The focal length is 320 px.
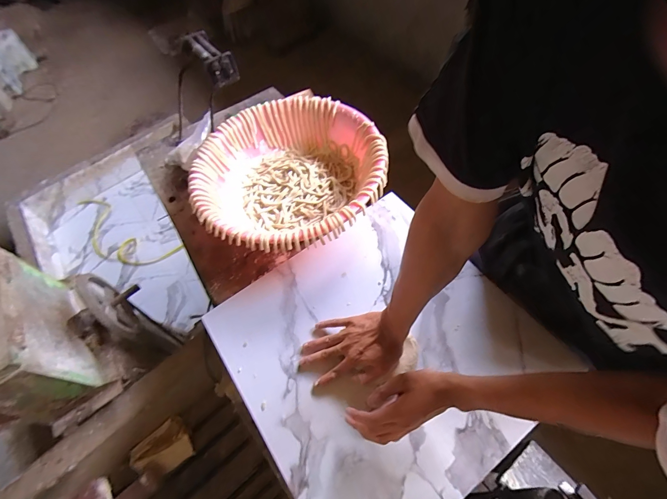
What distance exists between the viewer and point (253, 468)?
32.72 inches

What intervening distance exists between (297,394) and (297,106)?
2.183 ft

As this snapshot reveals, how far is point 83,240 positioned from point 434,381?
7.315 ft

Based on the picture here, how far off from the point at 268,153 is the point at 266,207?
185 millimetres

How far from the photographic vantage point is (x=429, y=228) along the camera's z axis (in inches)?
13.83

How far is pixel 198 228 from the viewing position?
0.779 m

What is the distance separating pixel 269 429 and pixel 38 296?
661mm

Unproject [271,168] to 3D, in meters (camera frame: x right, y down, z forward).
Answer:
(-0.158, -0.208, 0.823)

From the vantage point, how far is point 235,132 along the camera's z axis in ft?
2.696

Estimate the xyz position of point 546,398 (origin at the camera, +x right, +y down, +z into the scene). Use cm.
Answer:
(24.4, 17.1, 36.8)

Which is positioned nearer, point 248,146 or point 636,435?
point 636,435

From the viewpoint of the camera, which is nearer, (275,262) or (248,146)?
(275,262)

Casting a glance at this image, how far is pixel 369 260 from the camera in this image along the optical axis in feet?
2.192

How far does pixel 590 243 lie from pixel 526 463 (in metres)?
0.647

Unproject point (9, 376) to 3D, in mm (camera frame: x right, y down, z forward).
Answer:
(-580, 227, 576)

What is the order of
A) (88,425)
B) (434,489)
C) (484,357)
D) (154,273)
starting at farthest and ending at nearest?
(154,273)
(88,425)
(484,357)
(434,489)

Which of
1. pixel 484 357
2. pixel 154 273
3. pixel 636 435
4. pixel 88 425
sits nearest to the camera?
pixel 636 435

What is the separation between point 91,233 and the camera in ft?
6.489

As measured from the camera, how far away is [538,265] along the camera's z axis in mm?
490

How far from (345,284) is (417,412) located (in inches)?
10.67

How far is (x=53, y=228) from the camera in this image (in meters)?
1.942

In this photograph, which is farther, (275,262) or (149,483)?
(149,483)

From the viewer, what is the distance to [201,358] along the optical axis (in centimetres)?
86.1
